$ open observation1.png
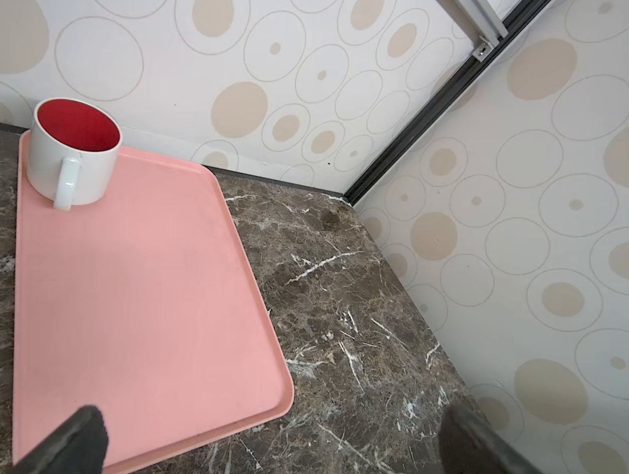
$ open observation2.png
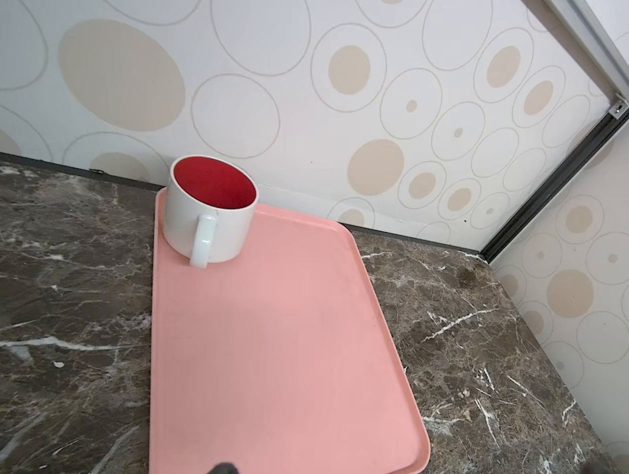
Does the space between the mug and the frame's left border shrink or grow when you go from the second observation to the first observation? shrink
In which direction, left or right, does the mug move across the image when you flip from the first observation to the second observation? right
